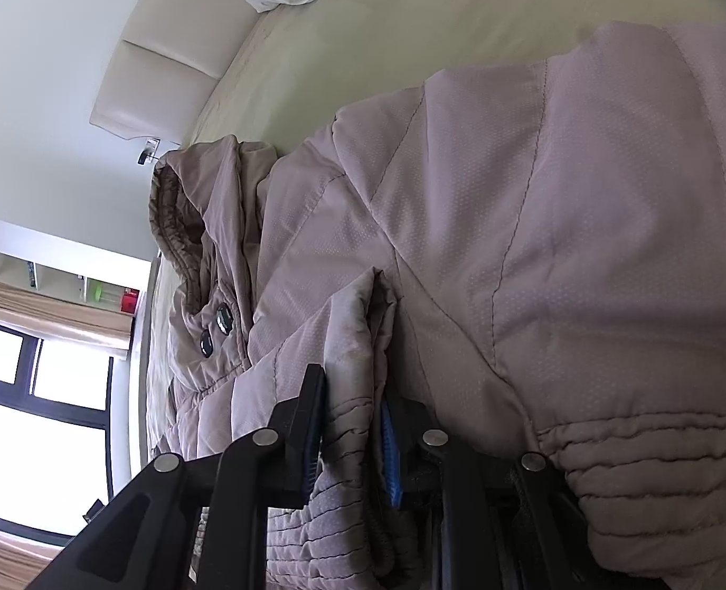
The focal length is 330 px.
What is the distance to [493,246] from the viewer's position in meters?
0.100

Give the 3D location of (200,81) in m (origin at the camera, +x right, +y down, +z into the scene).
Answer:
(-0.701, -0.942, 1.096)

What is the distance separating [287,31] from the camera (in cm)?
46.2

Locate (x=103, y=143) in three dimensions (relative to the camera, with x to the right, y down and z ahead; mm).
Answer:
(-1387, -828, 1231)

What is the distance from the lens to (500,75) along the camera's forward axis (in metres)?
0.111

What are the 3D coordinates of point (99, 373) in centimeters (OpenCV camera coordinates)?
(-188.9, 56.4, 177.2)

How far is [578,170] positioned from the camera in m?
0.081

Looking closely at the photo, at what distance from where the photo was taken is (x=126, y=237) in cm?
155.3

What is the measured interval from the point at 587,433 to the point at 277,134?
13.46 inches

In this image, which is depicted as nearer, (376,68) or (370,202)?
(370,202)

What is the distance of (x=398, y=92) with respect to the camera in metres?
0.151

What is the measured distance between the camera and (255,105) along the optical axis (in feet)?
1.394

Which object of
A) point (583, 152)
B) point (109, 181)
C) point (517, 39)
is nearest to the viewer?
point (583, 152)

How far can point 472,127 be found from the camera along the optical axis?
0.115 meters

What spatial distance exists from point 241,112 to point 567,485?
627 mm

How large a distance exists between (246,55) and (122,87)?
0.800 metres

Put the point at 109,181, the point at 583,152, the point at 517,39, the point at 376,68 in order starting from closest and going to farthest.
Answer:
the point at 583,152 < the point at 517,39 < the point at 376,68 < the point at 109,181

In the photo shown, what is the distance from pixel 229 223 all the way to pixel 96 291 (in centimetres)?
228.2

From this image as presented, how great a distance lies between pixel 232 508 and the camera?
0.165 feet

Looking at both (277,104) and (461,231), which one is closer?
(461,231)

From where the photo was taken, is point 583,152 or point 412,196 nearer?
point 583,152

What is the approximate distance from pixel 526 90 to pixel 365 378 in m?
0.127

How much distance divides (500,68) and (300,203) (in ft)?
0.431
